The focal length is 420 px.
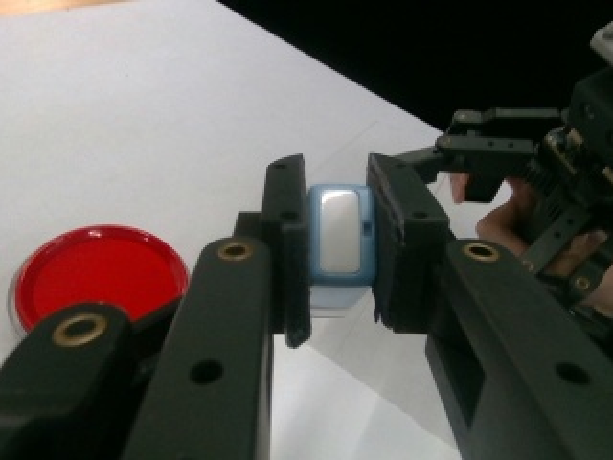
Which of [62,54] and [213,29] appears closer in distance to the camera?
[62,54]

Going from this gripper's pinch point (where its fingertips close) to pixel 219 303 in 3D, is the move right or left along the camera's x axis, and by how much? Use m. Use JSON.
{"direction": "left", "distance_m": 0.019}

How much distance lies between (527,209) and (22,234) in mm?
280

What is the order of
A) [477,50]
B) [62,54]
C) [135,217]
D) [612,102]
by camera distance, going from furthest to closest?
[477,50] > [62,54] > [135,217] > [612,102]

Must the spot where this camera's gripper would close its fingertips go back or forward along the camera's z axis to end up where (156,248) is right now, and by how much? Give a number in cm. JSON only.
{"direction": "forward", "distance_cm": 11.4}

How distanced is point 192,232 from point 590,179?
0.21m

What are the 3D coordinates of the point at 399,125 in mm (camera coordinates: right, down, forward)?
(102, -114, 455)

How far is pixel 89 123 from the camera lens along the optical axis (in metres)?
0.29

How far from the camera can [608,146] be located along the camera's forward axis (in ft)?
0.59

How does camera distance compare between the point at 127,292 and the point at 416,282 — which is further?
the point at 127,292

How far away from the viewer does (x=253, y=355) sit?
0.185ft

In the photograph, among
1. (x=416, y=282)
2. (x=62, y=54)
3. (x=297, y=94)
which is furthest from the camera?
(x=297, y=94)

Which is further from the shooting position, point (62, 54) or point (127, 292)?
point (62, 54)

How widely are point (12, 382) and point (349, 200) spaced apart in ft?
0.25

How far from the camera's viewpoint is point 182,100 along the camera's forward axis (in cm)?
35.1

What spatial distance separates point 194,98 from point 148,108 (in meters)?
0.04

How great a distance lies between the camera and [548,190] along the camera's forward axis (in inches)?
8.45

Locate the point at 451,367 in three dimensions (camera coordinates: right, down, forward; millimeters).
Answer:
(28, 27, 80)

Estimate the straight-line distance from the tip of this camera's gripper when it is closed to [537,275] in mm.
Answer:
128

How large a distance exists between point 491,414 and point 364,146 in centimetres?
35.6

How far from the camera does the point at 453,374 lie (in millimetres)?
79

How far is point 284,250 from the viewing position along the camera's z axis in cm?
8.9

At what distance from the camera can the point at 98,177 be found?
0.857ft

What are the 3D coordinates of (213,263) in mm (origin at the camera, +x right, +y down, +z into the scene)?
(-17, 6, 76)

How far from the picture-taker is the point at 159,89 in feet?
1.15

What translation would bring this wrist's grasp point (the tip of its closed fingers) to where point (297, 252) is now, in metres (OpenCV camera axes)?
(-0.007, 0.009, -0.018)

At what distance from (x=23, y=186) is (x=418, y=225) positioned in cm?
24.2
